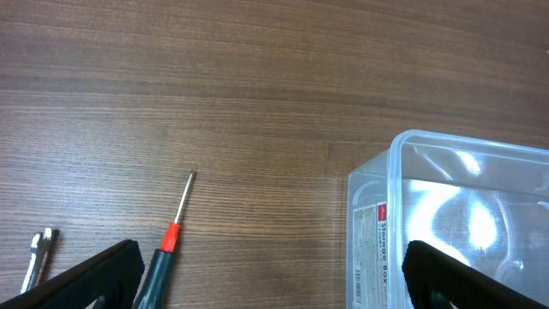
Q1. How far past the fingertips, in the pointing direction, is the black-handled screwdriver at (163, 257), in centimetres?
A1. 9.4 cm.

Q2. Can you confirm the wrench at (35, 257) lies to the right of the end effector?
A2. No.

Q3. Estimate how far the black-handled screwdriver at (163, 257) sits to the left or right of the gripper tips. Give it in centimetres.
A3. 9.0 cm left.

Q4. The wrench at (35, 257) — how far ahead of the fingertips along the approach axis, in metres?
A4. 0.088 m.

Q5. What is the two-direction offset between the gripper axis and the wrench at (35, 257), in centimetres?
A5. 18.8 cm left / 9.5 cm down.

